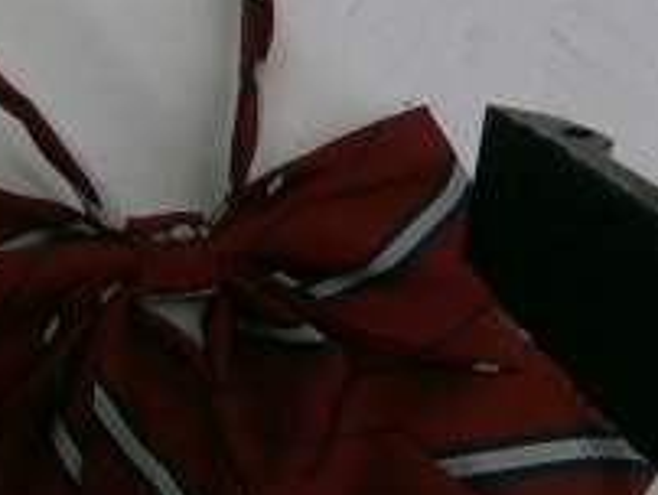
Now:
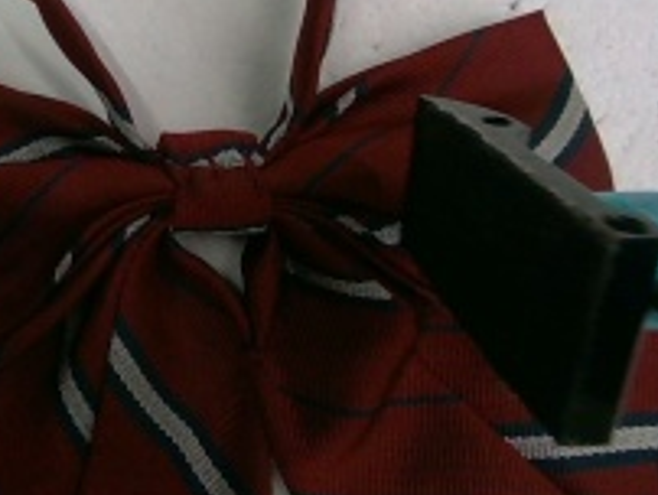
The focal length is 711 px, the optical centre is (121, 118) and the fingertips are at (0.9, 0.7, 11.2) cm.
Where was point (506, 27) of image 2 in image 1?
[399, 120]
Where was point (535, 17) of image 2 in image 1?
[421, 111]
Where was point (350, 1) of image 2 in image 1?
[275, 108]
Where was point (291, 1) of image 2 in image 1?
[226, 110]
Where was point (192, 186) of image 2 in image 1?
[153, 256]
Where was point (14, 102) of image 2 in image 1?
[5, 201]
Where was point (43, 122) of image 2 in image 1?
[30, 216]
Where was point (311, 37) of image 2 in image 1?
[241, 133]
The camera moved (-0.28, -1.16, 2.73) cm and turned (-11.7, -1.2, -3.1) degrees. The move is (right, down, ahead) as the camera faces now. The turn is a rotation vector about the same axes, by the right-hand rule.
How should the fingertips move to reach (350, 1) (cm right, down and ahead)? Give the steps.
In image 1: (275, 108)
Lens distortion: small
Corrected for the turn = (275, 108) rotated by (11.7, 1.2, 3.1) degrees = (299, -31)
Disparity in x = 299 - 350 = -51 px
Pixels from centre = 299 - 121 = 178 px
Depth = (focal length × move right - pixels from centre × move ahead) / disparity = (711 × (-0.28) - 178 × 2.73) / (-51) = (-199.08 - 485.94) / (-51) = -685.02 / (-51) = 13.4 cm
Right of the camera = (x - centre x) × depth / focal length = (350 - 121) × 13.4 / 711 = 4.3 cm
Down from the camera = (y - centre y) × depth / focal length = (1 - 118) × 13.4 / 711 = -2.2 cm
Offset = (right, down, depth) - fingertips = (4.3, -2.2, 13.4) - (0.9, 0.7, 11.2) = (3.4, -2.9, 2.2) cm
Between the fingers? no
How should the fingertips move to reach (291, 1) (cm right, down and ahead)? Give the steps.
In image 1: (226, 110)
Lens distortion: small
Corrected for the turn = (226, 110) rotated by (11.7, 1.2, 3.1) degrees = (248, -31)
Disparity in x = 248 - 291 = -43 px
Pixels from centre = 248 - 121 = 127 px
Depth = (focal length × move right - pixels from centre × move ahead) / disparity = (711 × (-0.28) - 127 × 2.73) / (-43) = (-199.08 - 346.71) / (-43) = -545.79 / (-43) = 12.7 cm
Right of the camera = (x - centre x) × depth / focal length = (291 - 121) × 12.7 / 711 = 3.0 cm
Down from the camera = (y - centre y) × depth / focal length = (1 - 118) × 12.7 / 711 = -2.1 cm
Offset = (right, down, depth) - fingertips = (3.0, -2.1, 12.7) - (0.9, 0.7, 11.2) = (2.1, -2.8, 1.5) cm
Between the fingers? no
